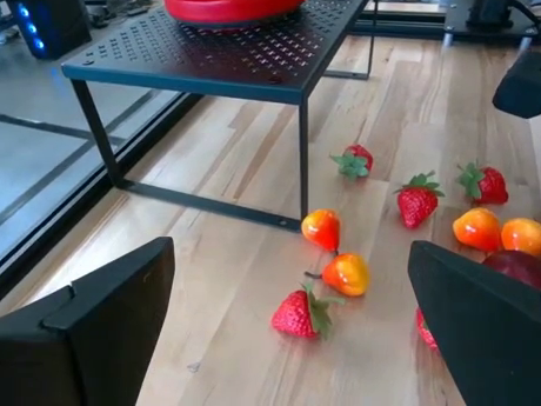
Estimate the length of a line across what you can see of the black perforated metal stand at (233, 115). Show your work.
Real size ≈ 17.4 cm
Edges: (222, 30), (248, 220)
Size in the image = sqrt((248 - 222)^2 + (220 - 30)^2) = 192 px
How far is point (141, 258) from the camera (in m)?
0.091
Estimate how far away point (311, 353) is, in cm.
25.8
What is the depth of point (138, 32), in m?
0.368
